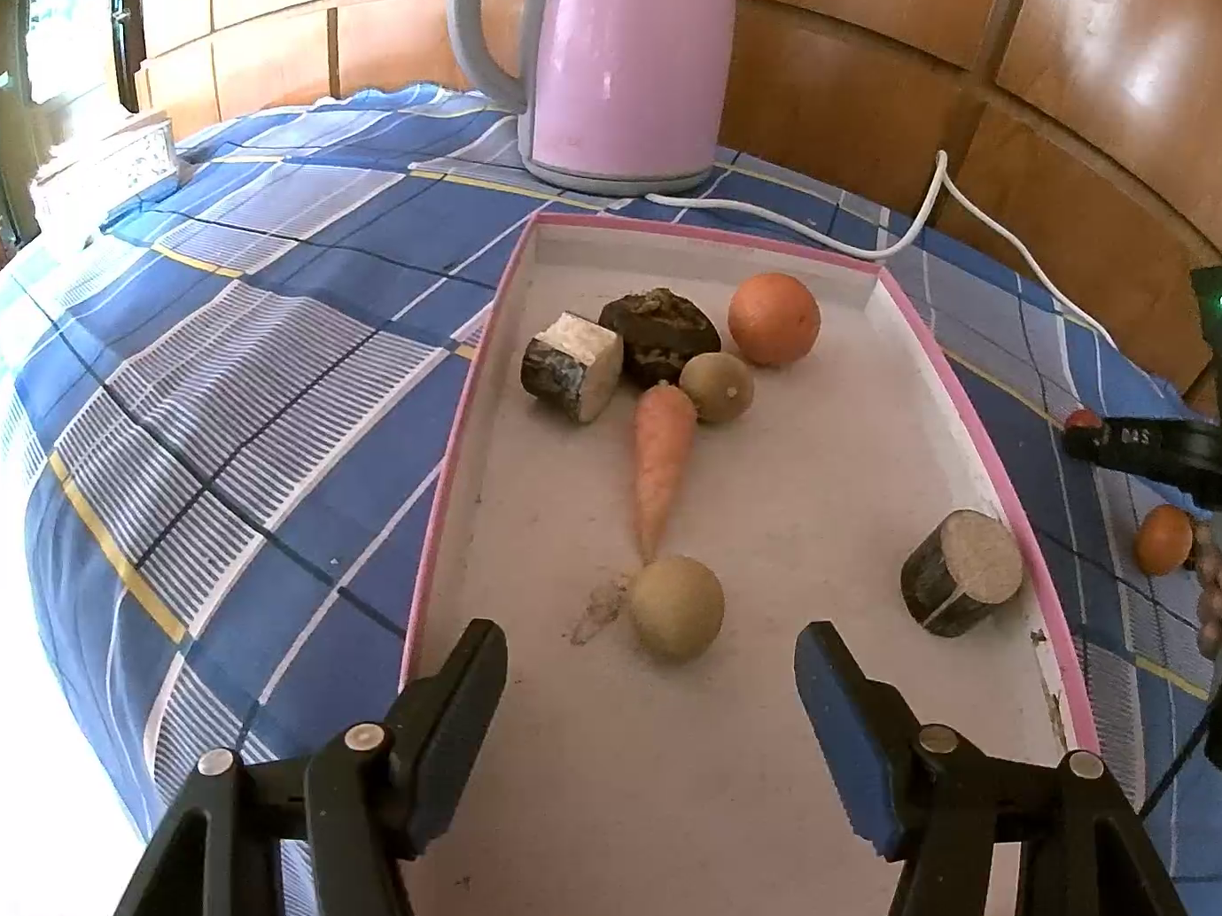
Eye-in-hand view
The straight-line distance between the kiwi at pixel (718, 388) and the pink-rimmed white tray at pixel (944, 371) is 10.8 cm.
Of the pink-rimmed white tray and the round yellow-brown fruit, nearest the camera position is the round yellow-brown fruit.
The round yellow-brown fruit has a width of 2.4 cm.
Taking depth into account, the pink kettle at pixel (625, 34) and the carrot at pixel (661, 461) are 27.0 cm apart.
